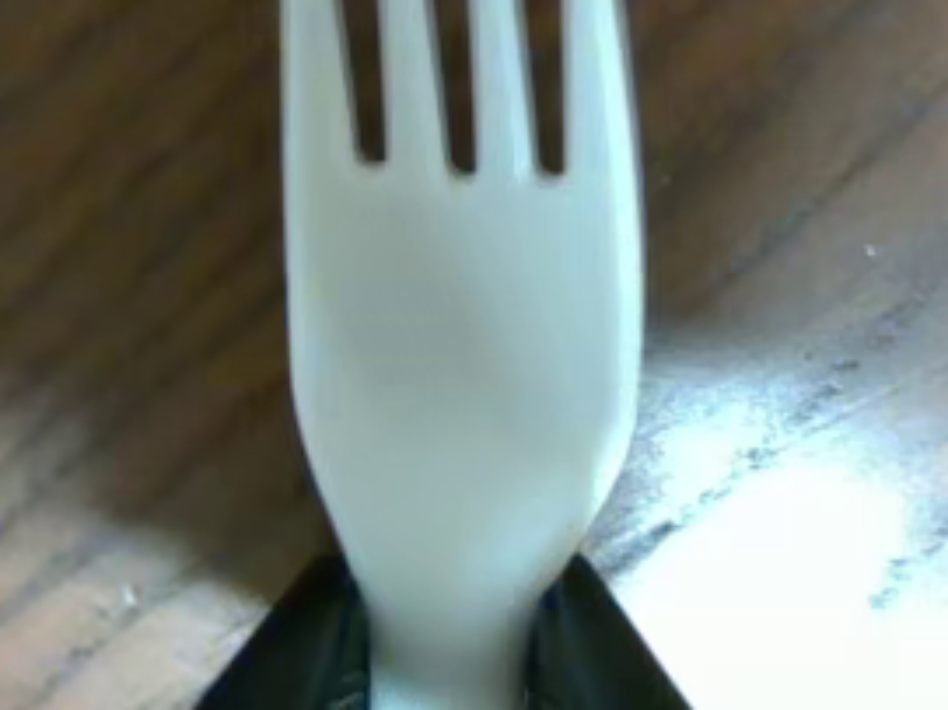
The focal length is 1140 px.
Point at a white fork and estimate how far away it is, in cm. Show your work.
Location: (463, 271)
Opposite edges: (290, 342), (636, 337)
Size in pixels = sqrt((636 - 290)^2 + (342 - 337)^2) = 346 px
Physical size: about 2.6 cm
Depth = focal length * physical size / size in pixels = 1140 * 2.6 / 346 = 8.6 cm
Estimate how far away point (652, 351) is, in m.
0.088
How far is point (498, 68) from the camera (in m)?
0.080
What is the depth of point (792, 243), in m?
0.085
